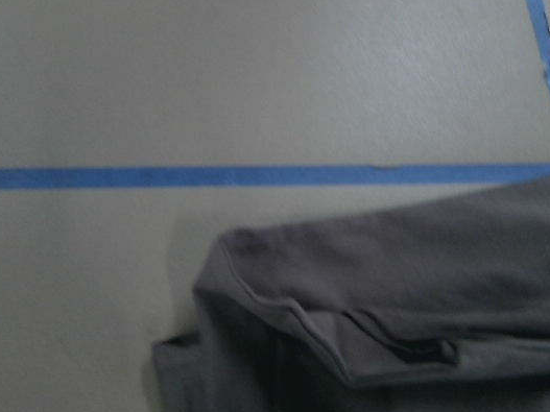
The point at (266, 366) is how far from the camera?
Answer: 19.3 centimetres
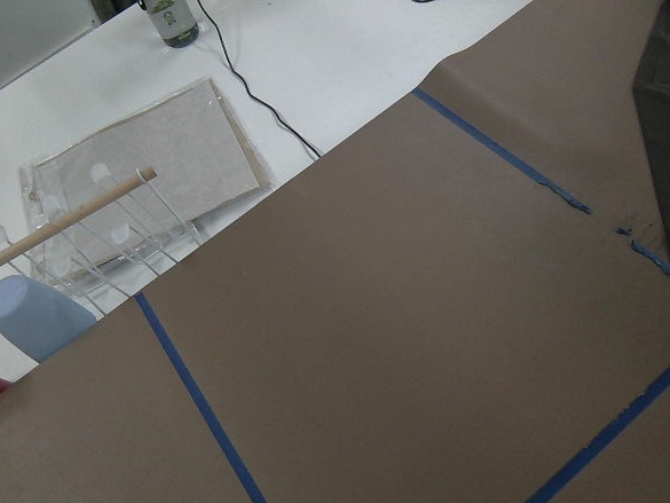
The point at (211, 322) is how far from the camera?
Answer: 55.0 centimetres
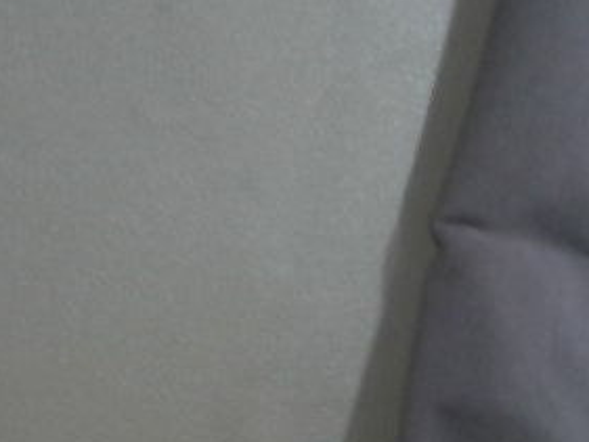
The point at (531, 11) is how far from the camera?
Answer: 18.1 centimetres
